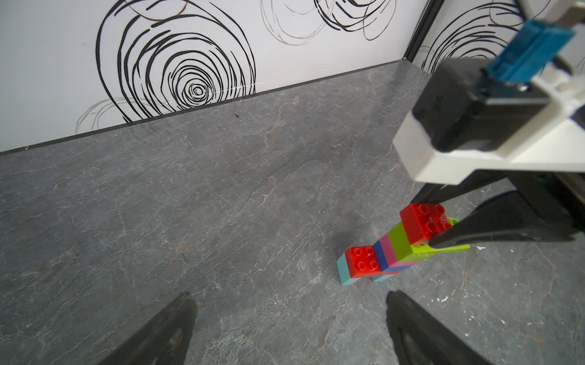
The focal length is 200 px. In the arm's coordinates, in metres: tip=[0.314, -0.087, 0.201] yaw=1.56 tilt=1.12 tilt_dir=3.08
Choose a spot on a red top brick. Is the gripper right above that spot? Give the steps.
Red top brick: at (422, 220)
Going straight down, the gripper lands at: (274, 331)
Offset right in the image ≈ 0.123 m
Offset up in the image ≈ 0.068 m
Image right, in the arm's axes = (cos(yaw), sin(yaw)) = (cos(1.56), sin(1.56)) = (0.011, 1.000)
Image up, in the arm's axes = (-sin(yaw), cos(yaw)) = (-1.000, 0.011)
Move = offset right * image right + offset up * image up = 0.123 * (0.011, 1.000) + 0.068 * (-1.000, 0.011) = (-0.067, 0.124) m
Goal = tip + move = (0.314, -0.087) + (-0.067, 0.124) = (0.247, 0.037) m
Distance to move = sqrt((-0.067)^2 + 0.124^2) = 0.141 m
Lined up (within 0.02 m)? 0.141 >= 0.02, so no
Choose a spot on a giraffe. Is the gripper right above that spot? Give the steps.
Giraffe: at (392, 252)
Going straight down, the gripper lands at: (274, 331)
Offset right in the image ≈ 0.123 m
Offset up in the image ≈ 0.062 m
Image right, in the arm's axes = (cos(yaw), sin(yaw)) = (cos(1.56), sin(1.56)) = (0.011, 1.000)
Image up, in the arm's axes = (-sin(yaw), cos(yaw)) = (-1.000, 0.011)
Move = offset right * image right + offset up * image up = 0.123 * (0.011, 1.000) + 0.062 * (-1.000, 0.011) = (-0.061, 0.124) m
Goal = tip + move = (0.314, -0.087) + (-0.061, 0.124) = (0.253, 0.037) m
Distance to move = sqrt((-0.061)^2 + 0.124^2) = 0.138 m
Lined up (within 0.02 m)? 0.138 >= 0.02, so no
